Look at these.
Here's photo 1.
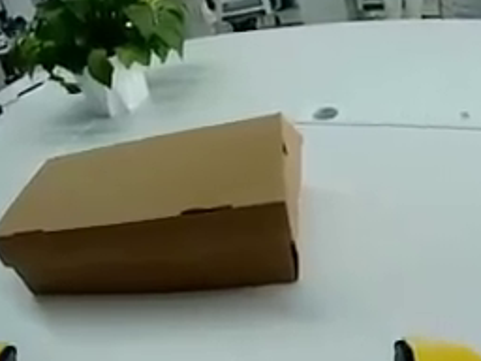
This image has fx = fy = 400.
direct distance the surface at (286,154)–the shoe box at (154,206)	122 mm.
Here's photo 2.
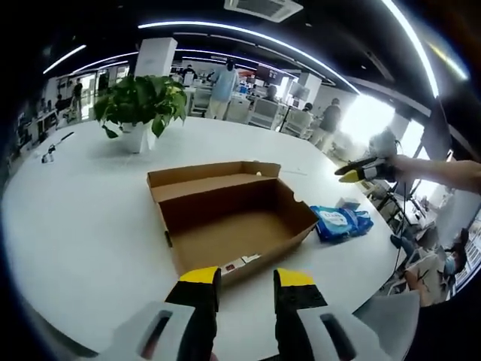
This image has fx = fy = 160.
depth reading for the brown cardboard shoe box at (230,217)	369 mm.
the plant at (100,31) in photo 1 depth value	680 mm.
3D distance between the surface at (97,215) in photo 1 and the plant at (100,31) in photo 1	495 mm.
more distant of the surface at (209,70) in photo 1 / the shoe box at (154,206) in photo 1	The surface at (209,70) in photo 1.
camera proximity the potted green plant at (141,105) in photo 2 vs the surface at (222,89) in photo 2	The potted green plant at (141,105) in photo 2.
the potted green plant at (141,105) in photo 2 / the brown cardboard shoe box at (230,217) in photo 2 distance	418 mm.
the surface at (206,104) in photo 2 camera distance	2629 mm.
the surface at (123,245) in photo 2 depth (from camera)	234 mm.
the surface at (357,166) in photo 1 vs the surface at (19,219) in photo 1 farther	The surface at (357,166) in photo 1.
